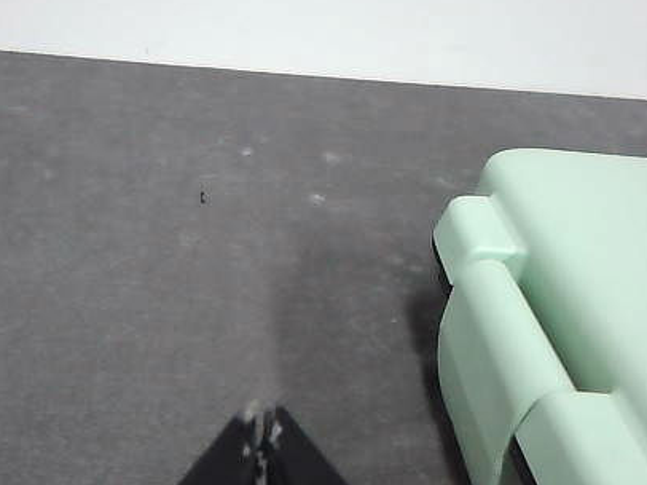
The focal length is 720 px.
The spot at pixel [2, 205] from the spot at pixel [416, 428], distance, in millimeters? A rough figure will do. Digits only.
275

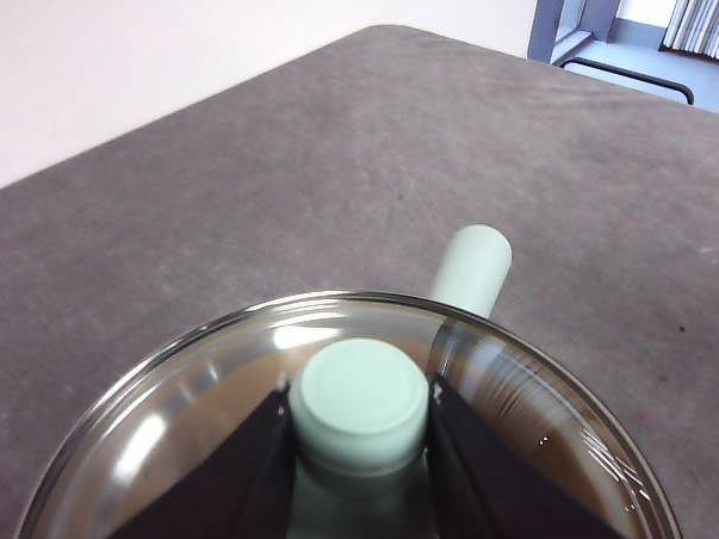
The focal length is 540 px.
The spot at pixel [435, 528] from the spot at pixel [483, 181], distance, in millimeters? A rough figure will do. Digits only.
437

